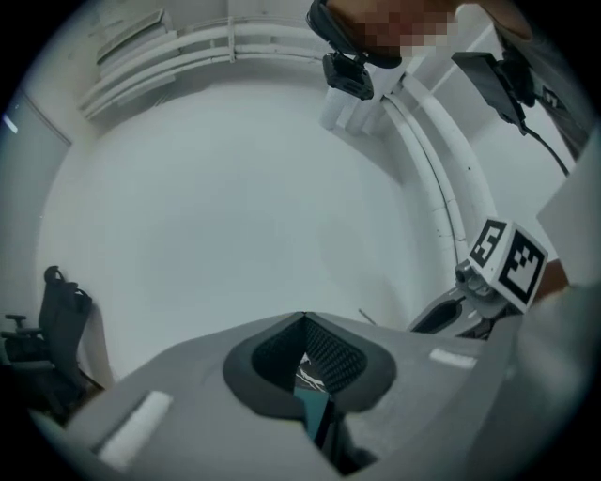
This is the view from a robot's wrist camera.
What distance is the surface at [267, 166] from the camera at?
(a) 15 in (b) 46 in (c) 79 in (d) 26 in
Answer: d
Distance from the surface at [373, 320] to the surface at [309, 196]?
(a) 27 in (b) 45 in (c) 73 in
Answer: a
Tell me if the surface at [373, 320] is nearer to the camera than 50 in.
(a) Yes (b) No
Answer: a
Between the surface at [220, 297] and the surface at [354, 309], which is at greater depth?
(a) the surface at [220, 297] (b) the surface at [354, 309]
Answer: b
